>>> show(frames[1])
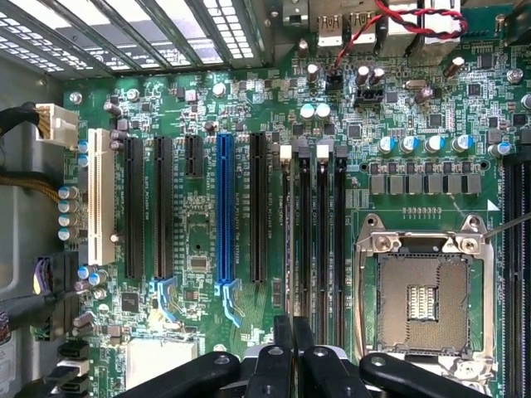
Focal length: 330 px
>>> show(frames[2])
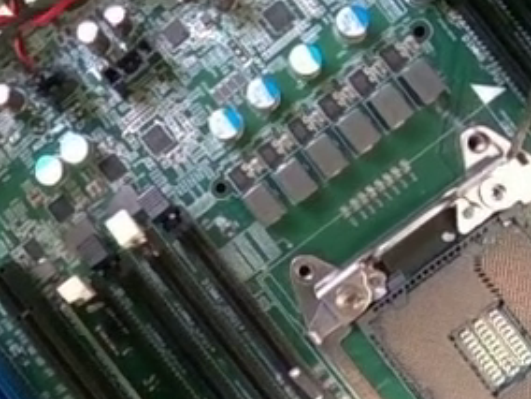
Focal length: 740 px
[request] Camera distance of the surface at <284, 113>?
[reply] About 20.5 cm.
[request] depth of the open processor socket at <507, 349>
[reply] About 20.6 cm.
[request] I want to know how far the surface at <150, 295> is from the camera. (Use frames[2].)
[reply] About 20.0 cm.
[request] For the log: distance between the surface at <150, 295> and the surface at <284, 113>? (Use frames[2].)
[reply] About 6.2 cm.
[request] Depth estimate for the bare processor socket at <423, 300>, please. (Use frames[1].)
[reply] About 18.9 cm.
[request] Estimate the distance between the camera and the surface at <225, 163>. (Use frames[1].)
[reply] About 19.9 cm.
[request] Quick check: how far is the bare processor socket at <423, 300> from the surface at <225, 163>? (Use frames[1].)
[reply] About 14.2 cm.
